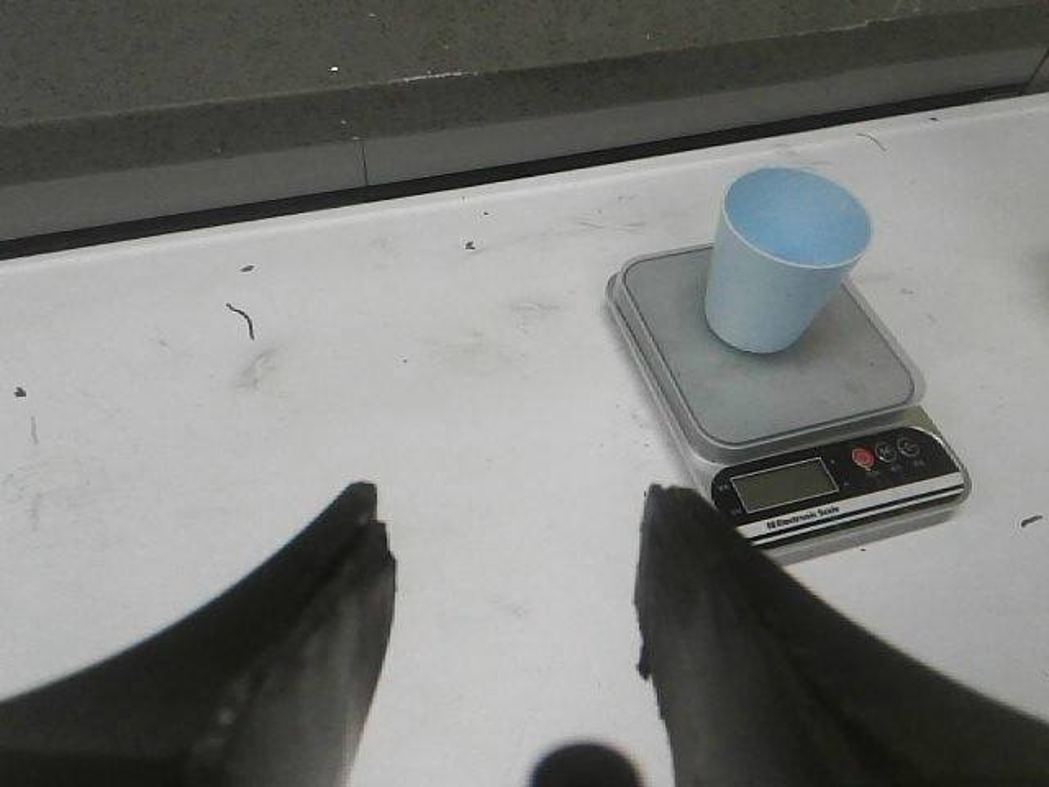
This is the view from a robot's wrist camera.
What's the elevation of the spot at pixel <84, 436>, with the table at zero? 0 mm
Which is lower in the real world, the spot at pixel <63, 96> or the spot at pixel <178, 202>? the spot at pixel <178, 202>
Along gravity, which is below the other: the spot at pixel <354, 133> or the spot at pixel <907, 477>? the spot at pixel <907, 477>
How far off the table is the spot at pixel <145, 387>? 0 mm
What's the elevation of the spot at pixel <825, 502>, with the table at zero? 21 mm
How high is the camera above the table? 385 mm
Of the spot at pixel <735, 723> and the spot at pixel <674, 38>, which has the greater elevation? the spot at pixel <735, 723>
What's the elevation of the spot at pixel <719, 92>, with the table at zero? 52 mm
